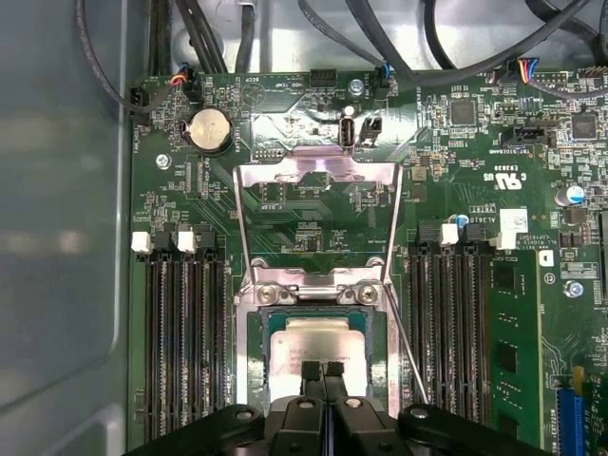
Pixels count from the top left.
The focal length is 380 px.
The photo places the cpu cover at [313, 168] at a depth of 18 cm.
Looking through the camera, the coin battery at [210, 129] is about 18 cm away.
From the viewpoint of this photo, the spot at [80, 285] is 15 cm away.
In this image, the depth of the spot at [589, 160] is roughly 18 cm.
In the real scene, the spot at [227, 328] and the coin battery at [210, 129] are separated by 9 cm, point to point.
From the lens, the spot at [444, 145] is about 18 cm away.
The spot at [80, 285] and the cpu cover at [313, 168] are 11 cm apart.
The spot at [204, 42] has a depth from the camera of 20 cm.
